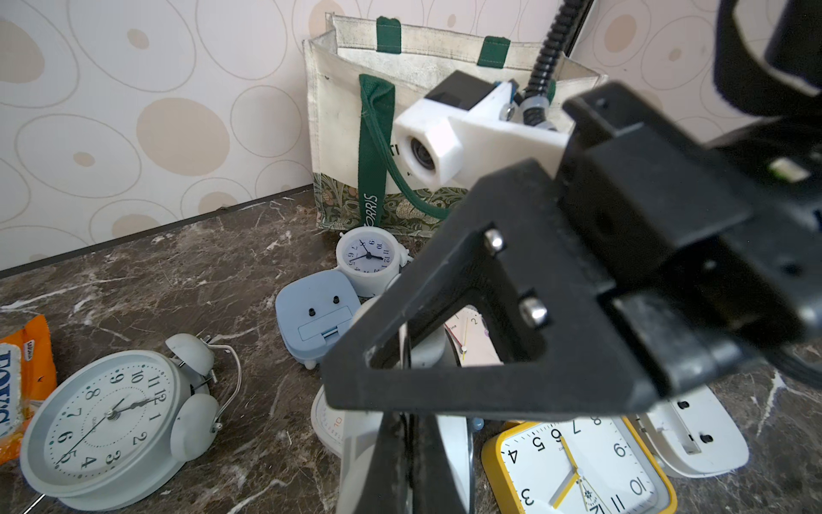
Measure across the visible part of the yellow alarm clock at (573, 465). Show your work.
Actual size ≈ 16.0 cm
Edge pixels: (483, 465), (657, 465)
Size in the image = 657 − 483 = 174 px
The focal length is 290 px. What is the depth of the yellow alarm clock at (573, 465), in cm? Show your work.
Distance from the camera = focal length × actual size / size in the image = 290 × 16.0 / 174 = 26.7 cm
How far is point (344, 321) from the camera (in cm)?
32.1
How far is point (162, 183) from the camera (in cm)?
42.1
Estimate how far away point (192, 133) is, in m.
0.404
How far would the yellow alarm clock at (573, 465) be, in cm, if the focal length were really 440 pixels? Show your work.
Distance from the camera = focal length × actual size / size in the image = 440 × 16.0 / 174 = 40.5 cm
